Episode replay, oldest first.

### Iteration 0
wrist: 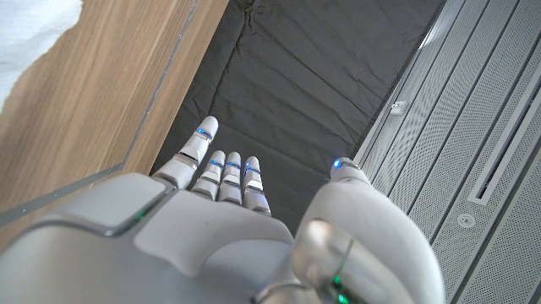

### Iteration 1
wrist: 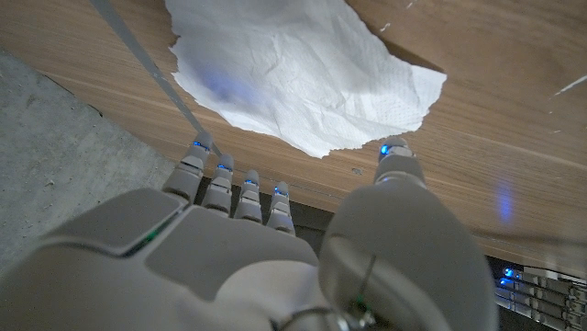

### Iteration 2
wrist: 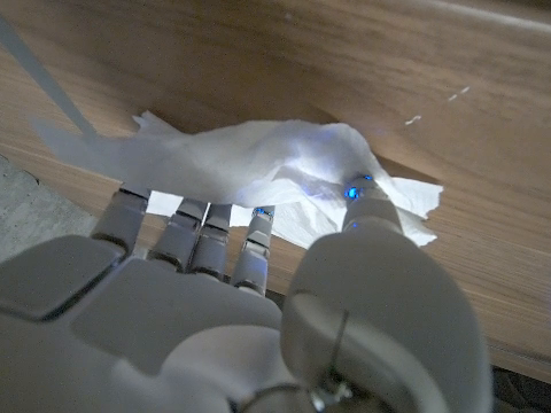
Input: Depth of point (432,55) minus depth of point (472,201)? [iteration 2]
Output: Depth difference is -4.5 cm.
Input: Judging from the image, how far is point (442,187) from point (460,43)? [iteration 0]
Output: 117.7 cm
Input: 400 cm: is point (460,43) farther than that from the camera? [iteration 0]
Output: no
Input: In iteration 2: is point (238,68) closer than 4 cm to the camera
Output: no
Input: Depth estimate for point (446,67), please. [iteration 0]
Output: Its depth is about 155.8 cm.
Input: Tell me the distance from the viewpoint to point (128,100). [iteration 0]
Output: I'd say 29.9 cm.
